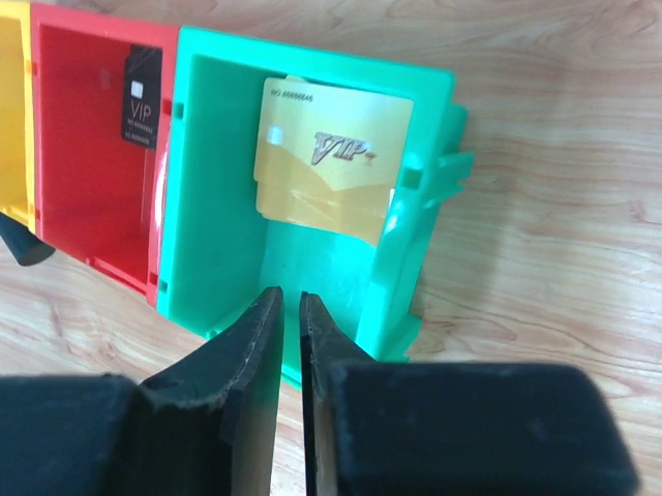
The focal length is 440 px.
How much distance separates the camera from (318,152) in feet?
0.71

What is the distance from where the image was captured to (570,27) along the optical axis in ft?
0.61

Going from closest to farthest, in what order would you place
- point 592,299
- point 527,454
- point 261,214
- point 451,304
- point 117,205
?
point 527,454 → point 592,299 → point 451,304 → point 261,214 → point 117,205

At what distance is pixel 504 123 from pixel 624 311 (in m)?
0.10

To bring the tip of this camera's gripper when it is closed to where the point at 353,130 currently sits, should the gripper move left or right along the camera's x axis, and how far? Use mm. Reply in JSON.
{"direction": "right", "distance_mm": 24}

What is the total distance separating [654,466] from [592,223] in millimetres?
114

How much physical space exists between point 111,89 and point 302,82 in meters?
0.15

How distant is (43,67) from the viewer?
0.24 metres

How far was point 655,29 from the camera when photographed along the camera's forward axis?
174 millimetres

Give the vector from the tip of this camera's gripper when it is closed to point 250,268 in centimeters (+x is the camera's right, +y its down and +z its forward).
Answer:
(-3.7, -0.4, 13.0)

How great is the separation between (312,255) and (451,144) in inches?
4.20

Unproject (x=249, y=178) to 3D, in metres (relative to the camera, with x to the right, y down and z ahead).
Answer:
(-0.045, -0.039, 0.245)

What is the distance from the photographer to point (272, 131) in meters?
0.23

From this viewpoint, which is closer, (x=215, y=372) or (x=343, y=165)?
(x=215, y=372)

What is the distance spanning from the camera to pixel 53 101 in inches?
10.06

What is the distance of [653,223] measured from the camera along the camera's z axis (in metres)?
0.19

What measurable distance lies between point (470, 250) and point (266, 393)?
15.2 cm

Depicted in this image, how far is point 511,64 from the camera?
0.20 meters

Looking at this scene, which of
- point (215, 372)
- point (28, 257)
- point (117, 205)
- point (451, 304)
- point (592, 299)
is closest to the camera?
point (215, 372)

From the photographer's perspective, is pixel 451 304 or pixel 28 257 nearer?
pixel 451 304

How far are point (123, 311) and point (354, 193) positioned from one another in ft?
0.90

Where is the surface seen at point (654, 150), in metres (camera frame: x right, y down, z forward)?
(0.128, -0.039, 0.182)

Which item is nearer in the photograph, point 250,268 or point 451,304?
point 451,304

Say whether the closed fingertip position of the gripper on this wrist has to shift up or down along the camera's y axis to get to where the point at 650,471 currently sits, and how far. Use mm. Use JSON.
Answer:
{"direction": "down", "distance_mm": 84}

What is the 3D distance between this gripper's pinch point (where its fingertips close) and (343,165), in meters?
0.09

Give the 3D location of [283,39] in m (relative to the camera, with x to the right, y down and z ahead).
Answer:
(-0.027, -0.119, 0.251)

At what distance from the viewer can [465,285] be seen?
0.23 meters
